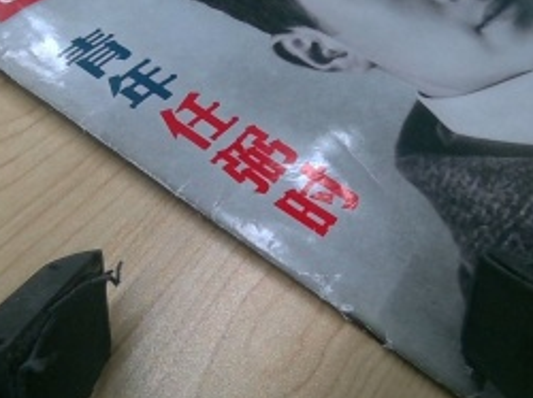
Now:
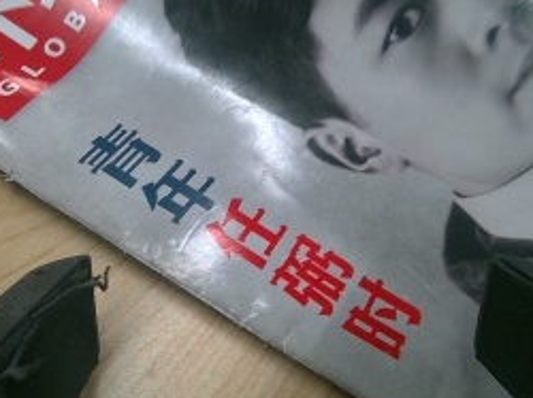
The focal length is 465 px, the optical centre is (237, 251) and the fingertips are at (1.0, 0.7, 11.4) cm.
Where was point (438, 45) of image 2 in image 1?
out of view
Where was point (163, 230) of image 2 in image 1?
[120, 113]
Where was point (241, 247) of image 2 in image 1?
[189, 131]
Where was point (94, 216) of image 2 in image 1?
[62, 98]
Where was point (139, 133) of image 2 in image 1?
[115, 36]
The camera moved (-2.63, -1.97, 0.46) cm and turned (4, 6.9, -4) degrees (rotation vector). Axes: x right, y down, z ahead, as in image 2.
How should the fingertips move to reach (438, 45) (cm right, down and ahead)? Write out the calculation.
In image 1: out of view, so can't triangulate
Depth ≈ 14.9 cm
Right of the camera = (x - centre x) × depth / focal length = (438 - 237) × 14.9 / 465 = 6.4 cm
Down from the camera = (y - centre y) × depth / focal length = (45 - 251) × 14.9 / 465 = -6.6 cm
Offset = (right, down, depth) - fingertips = (6.4, -6.6, 14.9) - (1.0, 0.7, 11.4) = (5.4, -7.3, 3.5) cm
Between the fingers? no
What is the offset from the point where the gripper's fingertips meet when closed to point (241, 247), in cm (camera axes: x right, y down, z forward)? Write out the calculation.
In image 1: (189, 131)
Lens distortion: small
Corrected for the turn = (189, 131) rotated by (-4, -6.9, 4) degrees = (140, 158)
Disparity in x = 140 - 241 = -101 px
Pixels from centre = 140 - 237 = -97 px
Depth = (focal length × move right - pixels from centre × move ahead) / disparity = (465 × (-2.63) - (-97) × 0.46) / (-101) = (-1222.95 - (-44.62)) / (-101) = -1178.33 / (-101) = 11.7 cm
Right of the camera = (x - centre x) × depth / focal length = (241 - 237) × 11.7 / 465 = 0.1 cm
Down from the camera = (y - centre y) × depth / focal length = (247 - 251) × 11.7 / 465 = -0.1 cm
Offset = (right, down, depth) - fingertips = (0.1, -0.1, 11.7) - (1.0, 0.7, 11.4) = (-0.9, -0.8, 0.3) cm
Between the fingers? maybe
